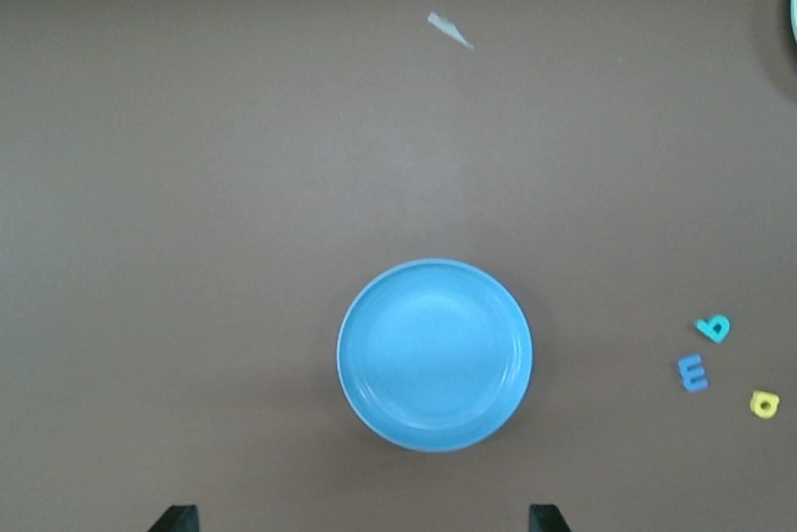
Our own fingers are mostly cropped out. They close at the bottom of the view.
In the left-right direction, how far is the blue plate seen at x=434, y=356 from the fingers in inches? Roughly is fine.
Close to 2 inches to the right.
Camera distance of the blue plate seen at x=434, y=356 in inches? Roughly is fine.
Depth: 23 inches.
